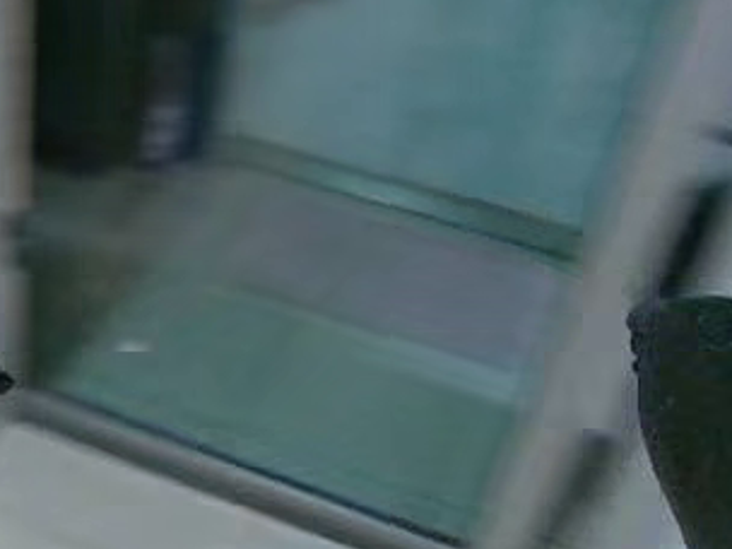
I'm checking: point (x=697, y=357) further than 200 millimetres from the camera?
No.
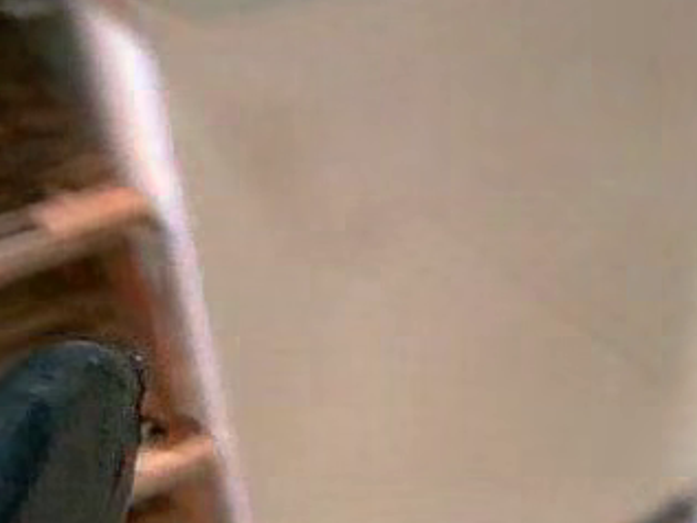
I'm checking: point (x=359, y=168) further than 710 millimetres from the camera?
No.
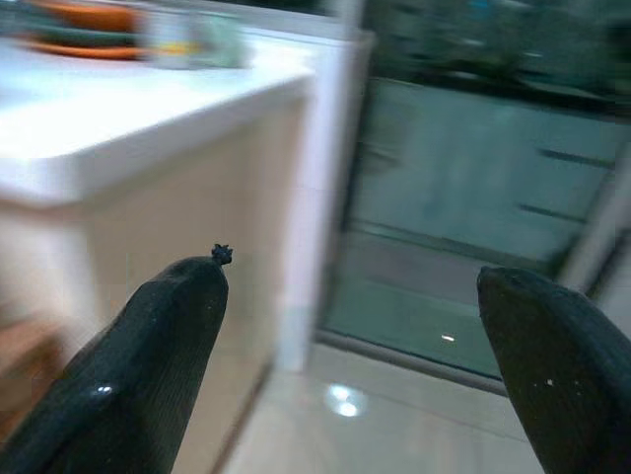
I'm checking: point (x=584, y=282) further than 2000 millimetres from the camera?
No.
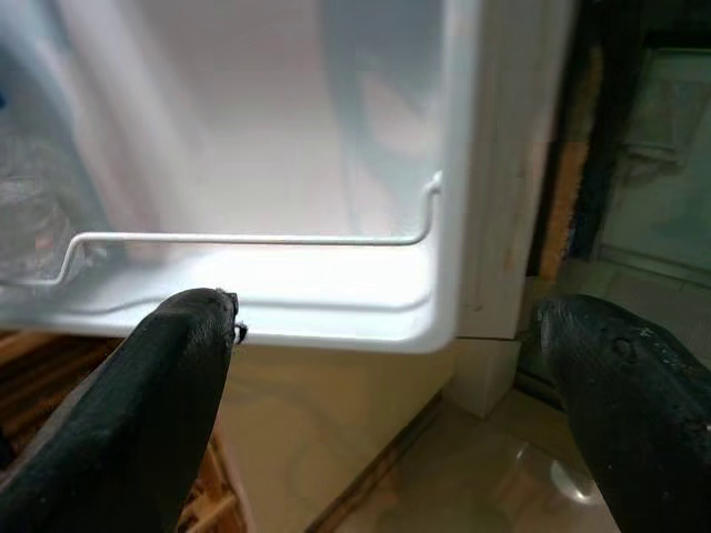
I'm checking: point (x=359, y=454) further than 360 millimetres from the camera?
Yes.
